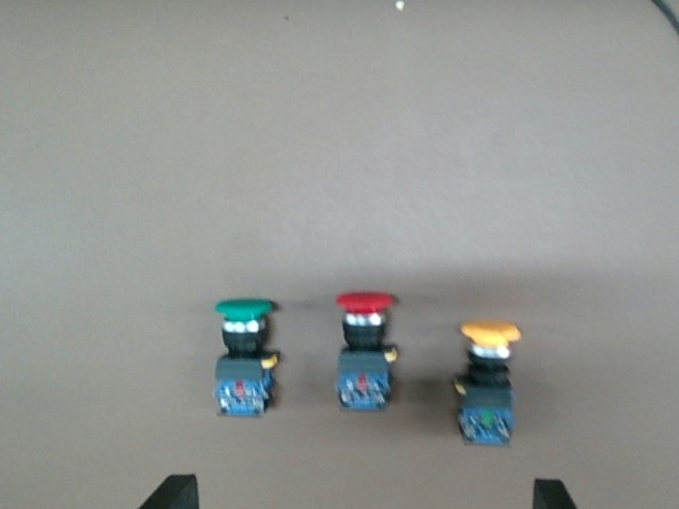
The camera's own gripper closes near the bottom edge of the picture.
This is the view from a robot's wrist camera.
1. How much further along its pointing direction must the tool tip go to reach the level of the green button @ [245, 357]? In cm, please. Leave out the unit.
23.0
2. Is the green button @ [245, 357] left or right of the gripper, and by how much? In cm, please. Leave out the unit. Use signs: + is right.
-10.0
